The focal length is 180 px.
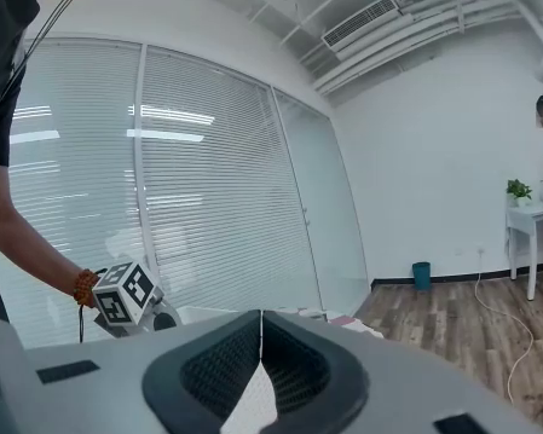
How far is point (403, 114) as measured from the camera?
178.7 centimetres

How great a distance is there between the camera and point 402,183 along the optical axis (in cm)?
191.8

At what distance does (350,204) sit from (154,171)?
2009 millimetres

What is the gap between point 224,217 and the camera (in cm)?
96.5

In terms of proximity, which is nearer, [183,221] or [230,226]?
[183,221]

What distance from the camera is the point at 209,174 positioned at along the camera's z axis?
3.125ft

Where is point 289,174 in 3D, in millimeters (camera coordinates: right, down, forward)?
(142, -332, 1413)

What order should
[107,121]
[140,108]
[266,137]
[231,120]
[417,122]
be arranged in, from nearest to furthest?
[107,121] → [140,108] → [231,120] → [266,137] → [417,122]

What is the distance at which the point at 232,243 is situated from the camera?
3.175 ft

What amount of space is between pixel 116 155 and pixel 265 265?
973mm

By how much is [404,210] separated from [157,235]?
242.3 cm

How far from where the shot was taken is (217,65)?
3.676 feet

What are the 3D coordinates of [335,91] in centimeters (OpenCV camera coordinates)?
(95.3, -185.4, 233.6)

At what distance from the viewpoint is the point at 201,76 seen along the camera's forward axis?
1.027 meters

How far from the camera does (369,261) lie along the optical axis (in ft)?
7.357

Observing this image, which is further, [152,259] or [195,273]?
[195,273]

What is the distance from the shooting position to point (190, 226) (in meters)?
0.829

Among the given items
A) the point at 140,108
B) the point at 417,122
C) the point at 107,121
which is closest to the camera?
the point at 107,121

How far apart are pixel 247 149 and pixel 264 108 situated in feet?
1.674

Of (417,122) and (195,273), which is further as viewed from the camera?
(417,122)

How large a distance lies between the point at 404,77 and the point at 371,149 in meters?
1.038

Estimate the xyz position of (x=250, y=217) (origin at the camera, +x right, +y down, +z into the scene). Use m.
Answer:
(-0.123, -0.001, 1.087)

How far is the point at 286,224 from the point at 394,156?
1.730 metres
